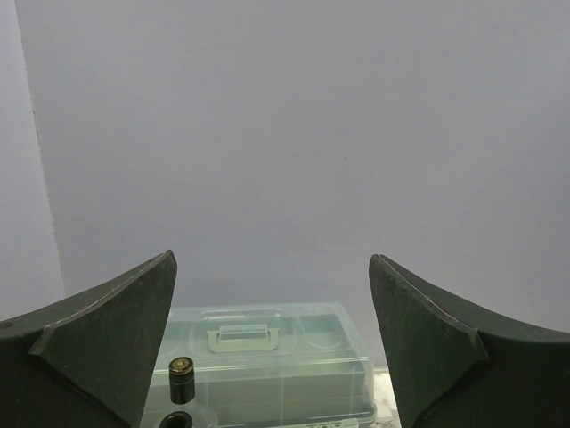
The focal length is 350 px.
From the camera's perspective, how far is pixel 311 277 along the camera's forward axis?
29.70 inches

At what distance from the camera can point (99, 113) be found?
0.622 m

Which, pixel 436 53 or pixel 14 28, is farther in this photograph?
pixel 436 53

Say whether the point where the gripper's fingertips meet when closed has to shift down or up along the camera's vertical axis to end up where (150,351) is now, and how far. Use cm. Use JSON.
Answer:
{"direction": "down", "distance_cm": 2.8}

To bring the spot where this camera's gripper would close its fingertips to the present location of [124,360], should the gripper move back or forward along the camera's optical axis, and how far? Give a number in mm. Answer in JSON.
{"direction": "back", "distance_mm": 48}

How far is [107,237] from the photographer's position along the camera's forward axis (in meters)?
0.685

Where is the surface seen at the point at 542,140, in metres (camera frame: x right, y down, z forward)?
(0.536, -0.164, 0.726)

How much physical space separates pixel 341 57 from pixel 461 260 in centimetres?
50.9

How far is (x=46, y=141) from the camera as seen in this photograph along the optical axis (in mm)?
624

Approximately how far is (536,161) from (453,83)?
0.259 metres

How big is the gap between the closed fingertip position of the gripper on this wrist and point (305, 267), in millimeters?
606

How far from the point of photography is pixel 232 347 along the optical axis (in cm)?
55.0

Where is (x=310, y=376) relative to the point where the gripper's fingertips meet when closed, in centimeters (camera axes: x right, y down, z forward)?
(4.0, 21.7, 37.1)

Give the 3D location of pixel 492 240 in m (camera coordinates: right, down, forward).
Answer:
(0.458, 0.049, 0.777)

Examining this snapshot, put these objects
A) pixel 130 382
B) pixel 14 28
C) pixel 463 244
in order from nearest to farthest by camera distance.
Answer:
pixel 130 382
pixel 14 28
pixel 463 244

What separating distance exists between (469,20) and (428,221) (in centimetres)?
39.2

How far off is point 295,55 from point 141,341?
62.1 cm

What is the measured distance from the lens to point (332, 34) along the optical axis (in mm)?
629

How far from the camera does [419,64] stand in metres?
0.660

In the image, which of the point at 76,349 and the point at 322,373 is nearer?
the point at 76,349

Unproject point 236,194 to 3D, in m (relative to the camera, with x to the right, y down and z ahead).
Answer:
(-0.102, -0.047, 0.690)

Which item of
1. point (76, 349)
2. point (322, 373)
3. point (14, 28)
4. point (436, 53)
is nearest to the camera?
point (76, 349)

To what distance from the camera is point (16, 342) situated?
61 mm

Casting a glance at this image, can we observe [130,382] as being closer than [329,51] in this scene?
Yes

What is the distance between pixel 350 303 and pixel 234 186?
1.194ft

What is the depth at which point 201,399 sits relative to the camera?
500mm

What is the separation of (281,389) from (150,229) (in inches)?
15.41
